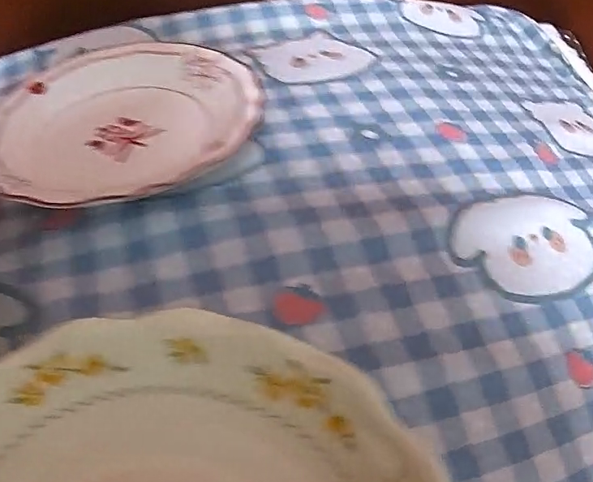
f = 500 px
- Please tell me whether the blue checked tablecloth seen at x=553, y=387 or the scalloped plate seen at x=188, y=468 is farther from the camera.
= blue checked tablecloth
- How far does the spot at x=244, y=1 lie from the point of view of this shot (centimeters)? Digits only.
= 45.6
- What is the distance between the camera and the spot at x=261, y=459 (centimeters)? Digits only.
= 16.7
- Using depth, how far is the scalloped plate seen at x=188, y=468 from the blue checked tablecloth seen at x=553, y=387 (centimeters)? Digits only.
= 18.0
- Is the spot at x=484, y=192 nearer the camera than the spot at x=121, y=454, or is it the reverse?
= spot at x=121, y=454
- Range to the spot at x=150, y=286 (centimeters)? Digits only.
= 23.6
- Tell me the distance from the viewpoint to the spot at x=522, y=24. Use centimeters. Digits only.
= 49.8
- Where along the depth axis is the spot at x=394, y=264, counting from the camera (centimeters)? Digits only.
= 25.8
